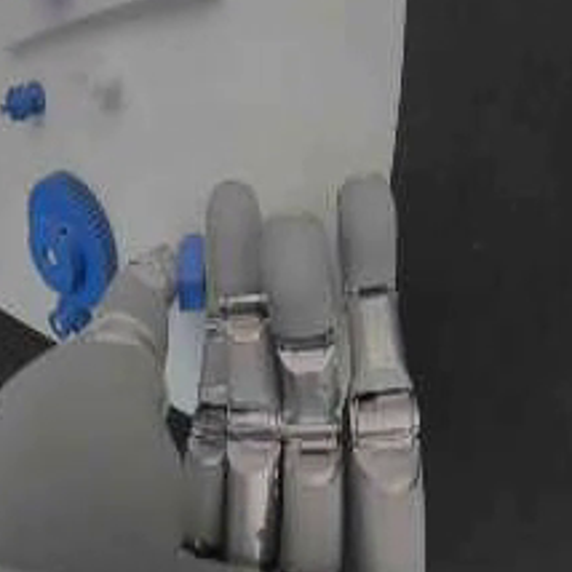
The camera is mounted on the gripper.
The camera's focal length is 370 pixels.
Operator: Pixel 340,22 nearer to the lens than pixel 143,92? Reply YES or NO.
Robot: YES
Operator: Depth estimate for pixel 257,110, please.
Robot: about 116 mm
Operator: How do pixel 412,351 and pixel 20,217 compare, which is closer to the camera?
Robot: pixel 412,351
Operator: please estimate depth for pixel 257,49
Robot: about 107 mm
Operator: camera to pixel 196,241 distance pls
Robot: about 137 mm
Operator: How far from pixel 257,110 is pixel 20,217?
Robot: about 164 mm
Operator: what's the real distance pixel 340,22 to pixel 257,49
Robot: about 26 mm
